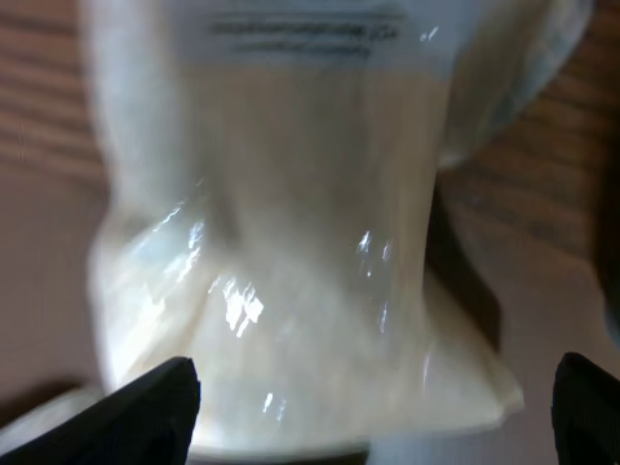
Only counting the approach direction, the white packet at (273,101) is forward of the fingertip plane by 0.031 m.
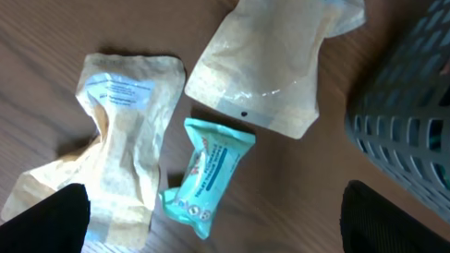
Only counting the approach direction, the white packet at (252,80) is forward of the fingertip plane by 0.242 m.
